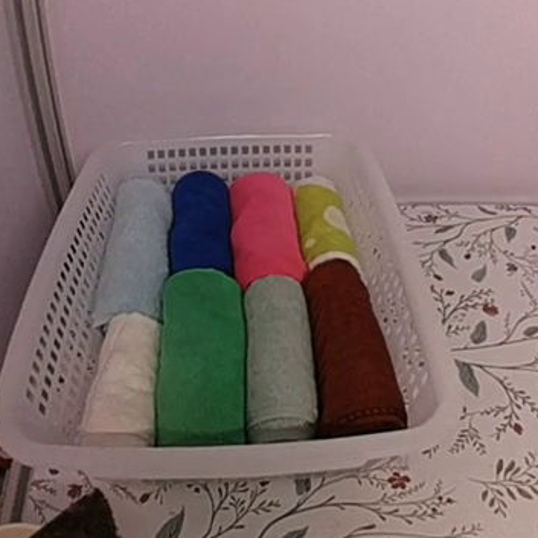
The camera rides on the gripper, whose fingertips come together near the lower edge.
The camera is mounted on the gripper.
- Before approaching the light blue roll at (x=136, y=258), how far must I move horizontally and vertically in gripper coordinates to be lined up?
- Left: 15.4 centimetres, down: 7.5 centimetres.
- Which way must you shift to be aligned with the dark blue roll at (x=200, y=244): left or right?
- Left.
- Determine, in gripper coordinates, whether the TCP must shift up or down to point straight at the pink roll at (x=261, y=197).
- Down.
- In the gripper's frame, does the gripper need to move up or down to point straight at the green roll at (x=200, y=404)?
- Down.
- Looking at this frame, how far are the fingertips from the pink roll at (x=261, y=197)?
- 39.3 centimetres.
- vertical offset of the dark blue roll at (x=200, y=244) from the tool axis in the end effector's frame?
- Down: 7.1 centimetres.
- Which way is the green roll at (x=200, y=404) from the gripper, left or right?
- Left.
